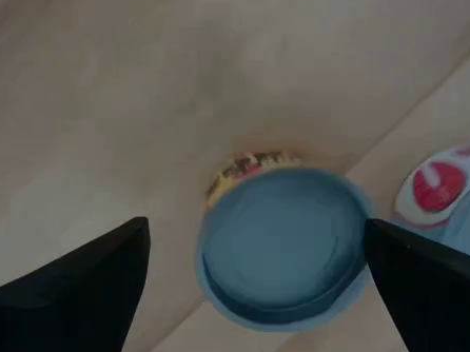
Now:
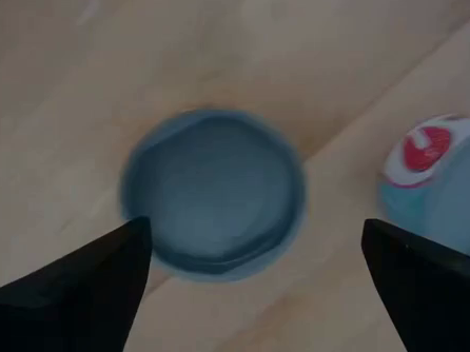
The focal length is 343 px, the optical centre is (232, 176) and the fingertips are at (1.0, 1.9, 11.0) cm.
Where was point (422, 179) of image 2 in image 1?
[438, 220]
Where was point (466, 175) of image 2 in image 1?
out of view
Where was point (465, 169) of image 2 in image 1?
out of view
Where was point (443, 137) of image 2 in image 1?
[456, 176]
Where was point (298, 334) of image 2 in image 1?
out of view
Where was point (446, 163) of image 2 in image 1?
[462, 204]
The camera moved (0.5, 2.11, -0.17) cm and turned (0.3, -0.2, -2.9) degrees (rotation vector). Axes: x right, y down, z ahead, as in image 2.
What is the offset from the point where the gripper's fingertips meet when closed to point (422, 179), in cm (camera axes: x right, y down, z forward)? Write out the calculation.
In image 1: (438, 220)
Lens distortion: small
Corrected for the turn = (438, 220) rotated by (-0.3, 0.2, 2.9) degrees = (437, 232)
Shift in y = 232 - 179 = 53 px
Pixels from centre = 232 - 176 = 56 px
Depth = (focal length × move down - pixels from centre × move ahead) / shift = (343 × 2.11 - 56 × (-0.17)) / 53 = (723.73 - (-9.52)) / 53 = 733.25 / 53 = 13.8 cm
Right of the camera = (x - centre x) × depth / focal length = (422 - 232) × 13.8 / 343 = 7.6 cm
Down from the camera = (y - centre y) × depth / focal length = (179 - 176) × 13.8 / 343 = 0.1 cm
Offset = (right, down, depth) - fingertips = (7.6, 0.1, 13.8) - (1.0, 1.9, 11.0) = (6.6, -1.8, 2.8) cm
Between the fingers? no
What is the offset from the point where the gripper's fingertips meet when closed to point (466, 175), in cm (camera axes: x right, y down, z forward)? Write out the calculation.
In image 1: out of view, so can't triangulate
Estimated depth ≈ 13.7 cm
Right of the camera ≈ 9.5 cm
Down from the camera ≈ -0.1 cm
Offset = (right, down, depth) - fingertips = (9.5, -0.1, 13.7) - (1.0, 1.9, 11.0) = (8.5, -2.0, 2.7) cm
Between the fingers? no
